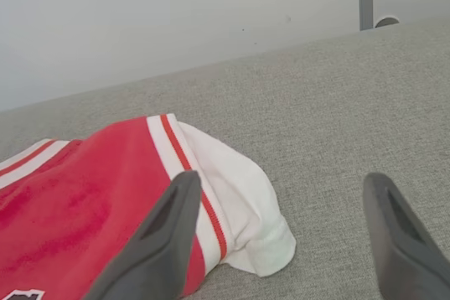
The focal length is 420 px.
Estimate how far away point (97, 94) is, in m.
0.388
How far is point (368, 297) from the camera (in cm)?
19.1
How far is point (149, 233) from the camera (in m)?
0.085
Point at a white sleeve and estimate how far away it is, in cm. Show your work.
Location: (261, 239)
Edge pixels: (223, 143), (268, 275)
Apparent span = √((268 - 223)² + (275 - 143)²) = 139 px
Physical span ≈ 6.9 cm
Depth = focal length × physical span / apparent span = 420 × 6.9 / 139 = 20.8 cm
